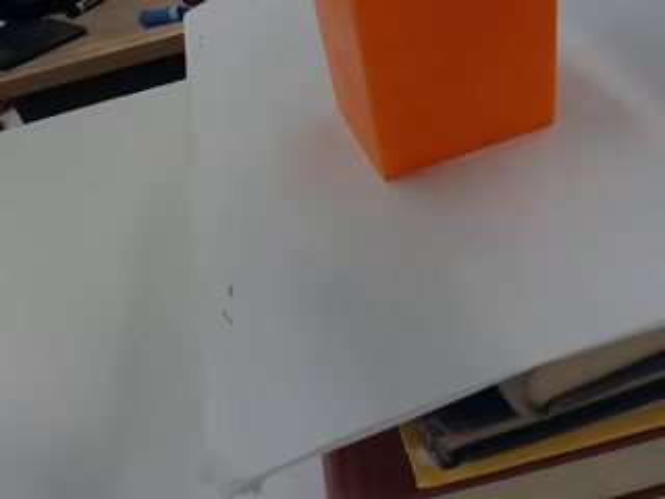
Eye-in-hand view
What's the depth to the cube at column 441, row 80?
It's about 159 mm away.
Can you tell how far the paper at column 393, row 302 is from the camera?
Around 148 mm.
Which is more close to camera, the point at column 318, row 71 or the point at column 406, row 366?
That would be the point at column 406, row 366.
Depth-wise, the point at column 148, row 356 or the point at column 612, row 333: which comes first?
The point at column 612, row 333 is nearer the lens.
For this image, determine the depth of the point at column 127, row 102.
About 486 mm.
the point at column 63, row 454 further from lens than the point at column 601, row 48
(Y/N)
Y
